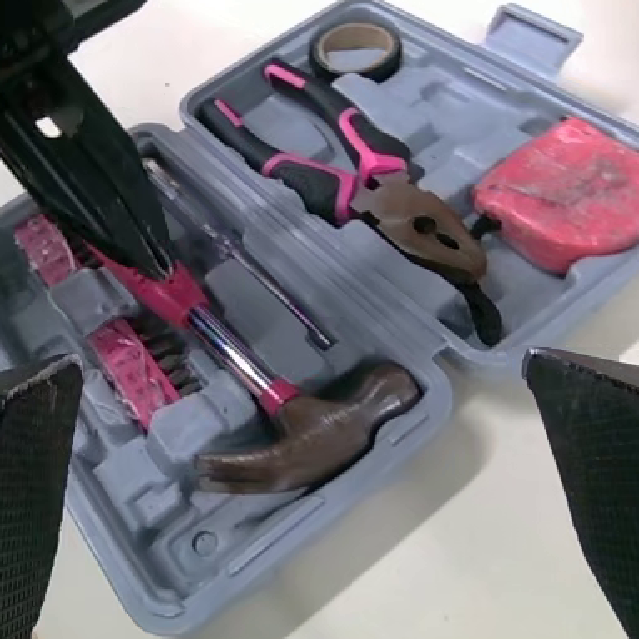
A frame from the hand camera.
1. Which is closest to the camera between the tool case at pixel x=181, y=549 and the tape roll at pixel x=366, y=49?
The tool case is in front.
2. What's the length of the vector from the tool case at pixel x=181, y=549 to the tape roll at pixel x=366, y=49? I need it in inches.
About 10 in.
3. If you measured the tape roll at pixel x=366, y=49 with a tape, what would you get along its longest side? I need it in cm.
About 4 cm.
